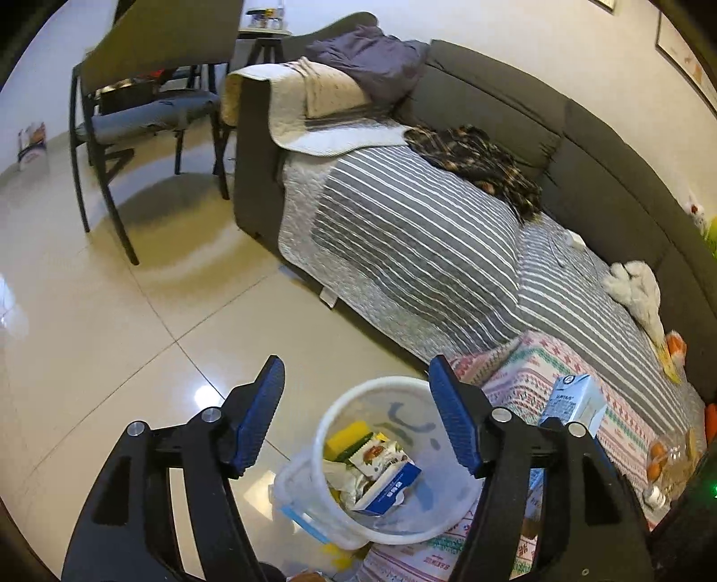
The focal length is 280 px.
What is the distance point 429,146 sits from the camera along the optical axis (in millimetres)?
646

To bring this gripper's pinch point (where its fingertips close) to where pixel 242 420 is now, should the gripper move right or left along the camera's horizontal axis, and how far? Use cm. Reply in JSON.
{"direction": "left", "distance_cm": 3.5}

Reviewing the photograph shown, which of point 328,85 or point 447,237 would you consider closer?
point 447,237

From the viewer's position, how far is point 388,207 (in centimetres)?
48.0

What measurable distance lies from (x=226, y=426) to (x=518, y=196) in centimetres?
75.0

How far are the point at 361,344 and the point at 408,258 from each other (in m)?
0.27

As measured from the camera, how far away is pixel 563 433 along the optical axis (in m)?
0.06

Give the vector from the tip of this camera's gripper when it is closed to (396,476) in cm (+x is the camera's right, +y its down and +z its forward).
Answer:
(5.0, 20.4, 16.9)

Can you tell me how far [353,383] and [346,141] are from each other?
0.53 meters

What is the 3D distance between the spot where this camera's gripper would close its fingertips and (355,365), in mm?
520

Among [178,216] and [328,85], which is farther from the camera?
[178,216]

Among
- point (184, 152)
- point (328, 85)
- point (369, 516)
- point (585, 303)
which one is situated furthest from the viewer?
point (184, 152)

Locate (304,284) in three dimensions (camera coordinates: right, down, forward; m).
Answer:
(-0.150, -0.020, 0.753)

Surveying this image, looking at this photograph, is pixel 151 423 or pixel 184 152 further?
pixel 184 152

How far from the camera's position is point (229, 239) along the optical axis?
2.619 feet

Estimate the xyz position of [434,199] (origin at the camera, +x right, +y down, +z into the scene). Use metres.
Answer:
(0.136, -0.167, 0.468)

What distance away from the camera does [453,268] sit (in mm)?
458

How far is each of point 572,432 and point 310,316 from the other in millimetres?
660

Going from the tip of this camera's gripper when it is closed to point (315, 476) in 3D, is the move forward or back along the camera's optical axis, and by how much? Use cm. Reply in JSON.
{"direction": "forward", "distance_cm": 7.5}

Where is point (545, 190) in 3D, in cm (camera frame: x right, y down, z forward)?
(59.6, -32.6, 69.2)

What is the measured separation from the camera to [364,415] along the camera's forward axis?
34.0 centimetres

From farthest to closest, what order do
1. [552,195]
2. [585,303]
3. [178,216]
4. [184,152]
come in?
[184,152] > [178,216] > [552,195] > [585,303]

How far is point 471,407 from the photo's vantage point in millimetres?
81

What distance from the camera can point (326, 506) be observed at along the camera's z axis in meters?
0.19

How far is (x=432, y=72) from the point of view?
2.342 ft

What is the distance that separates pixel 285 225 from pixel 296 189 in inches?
4.29

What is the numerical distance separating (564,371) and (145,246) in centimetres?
111.3
